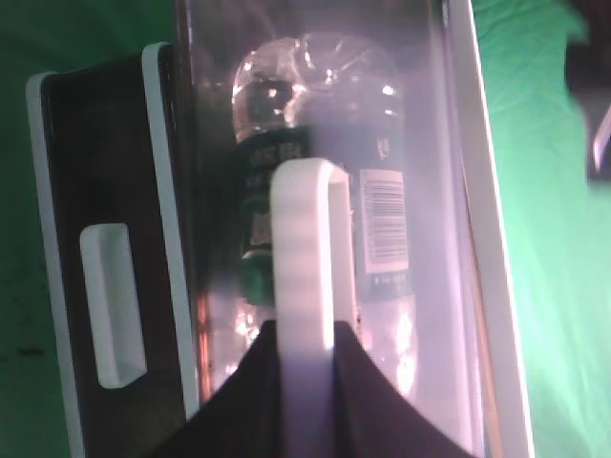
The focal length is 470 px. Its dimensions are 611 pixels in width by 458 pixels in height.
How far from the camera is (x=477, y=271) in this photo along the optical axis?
0.251 meters

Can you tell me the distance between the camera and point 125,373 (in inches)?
11.72

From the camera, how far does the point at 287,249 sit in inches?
3.89

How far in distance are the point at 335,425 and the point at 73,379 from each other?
0.298m

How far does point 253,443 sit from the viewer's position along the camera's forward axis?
0.066 meters

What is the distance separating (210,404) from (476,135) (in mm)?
211

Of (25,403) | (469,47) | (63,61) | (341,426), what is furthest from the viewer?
(63,61)

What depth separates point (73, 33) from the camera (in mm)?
396

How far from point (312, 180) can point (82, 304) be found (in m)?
0.286

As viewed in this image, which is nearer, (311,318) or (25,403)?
(311,318)

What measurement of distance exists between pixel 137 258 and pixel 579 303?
1.269 ft

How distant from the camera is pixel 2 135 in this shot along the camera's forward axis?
1.027 ft

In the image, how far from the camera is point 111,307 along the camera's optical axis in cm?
29.6

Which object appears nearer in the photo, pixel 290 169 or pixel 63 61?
pixel 290 169

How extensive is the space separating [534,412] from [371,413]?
0.452 meters

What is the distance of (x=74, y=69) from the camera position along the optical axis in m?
0.387

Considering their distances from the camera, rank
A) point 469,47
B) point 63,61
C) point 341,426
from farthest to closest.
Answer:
1. point 63,61
2. point 469,47
3. point 341,426

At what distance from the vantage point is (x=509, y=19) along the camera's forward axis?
443 mm

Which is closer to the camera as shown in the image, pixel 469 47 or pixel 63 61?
pixel 469 47

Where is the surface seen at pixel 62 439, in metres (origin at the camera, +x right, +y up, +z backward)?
(-0.168, -0.157, -0.324)

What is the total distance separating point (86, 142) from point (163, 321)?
137mm

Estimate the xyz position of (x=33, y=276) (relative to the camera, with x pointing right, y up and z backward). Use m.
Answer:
(-0.186, -0.044, -0.322)

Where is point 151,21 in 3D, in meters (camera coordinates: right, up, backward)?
(-0.171, 0.208, -0.515)
